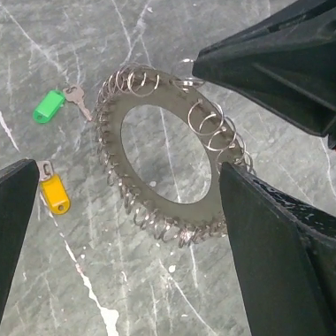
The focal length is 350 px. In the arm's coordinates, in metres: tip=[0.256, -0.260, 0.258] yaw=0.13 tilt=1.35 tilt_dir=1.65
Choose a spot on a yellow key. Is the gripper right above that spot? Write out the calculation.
Yellow key: pixel (55, 194)
Where the gripper would land: (90, 248)
Gap right in the image ≈ -0.043 m
Gap up in the image ≈ 0.054 m
Image right, in the arm's axes = (cos(yaw), sin(yaw)) = (cos(0.13), sin(0.13)) = (0.992, 0.130)
Image up, in the arm's axes = (-sin(yaw), cos(yaw)) = (-0.130, 0.992)
Move = gap right * image right + gap up * image up = -0.043 * (0.992, 0.130) + 0.054 * (-0.130, 0.992) = (-0.050, 0.048) m
Target = tip + move = (0.256, -0.260) + (-0.050, 0.048) = (0.206, -0.212) m
Distance to move = sqrt((-0.050)^2 + 0.048^2) = 0.069 m
Lined up (within 0.02 m)? 0.069 >= 0.02, so no
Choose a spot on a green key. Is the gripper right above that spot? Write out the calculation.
Green key: pixel (48, 106)
Where the gripper would land: (90, 248)
Gap right in the image ≈ -0.064 m
Gap up in the image ≈ 0.158 m
Image right, in the arm's axes = (cos(yaw), sin(yaw)) = (cos(0.13), sin(0.13)) = (0.992, 0.130)
Image up, in the arm's axes = (-sin(yaw), cos(yaw)) = (-0.130, 0.992)
Move = gap right * image right + gap up * image up = -0.064 * (0.992, 0.130) + 0.158 * (-0.130, 0.992) = (-0.084, 0.148) m
Target = tip + move = (0.256, -0.260) + (-0.084, 0.148) = (0.172, -0.112) m
Distance to move = sqrt((-0.084)^2 + 0.148^2) = 0.170 m
Lined up (within 0.02 m)? 0.170 >= 0.02, so no
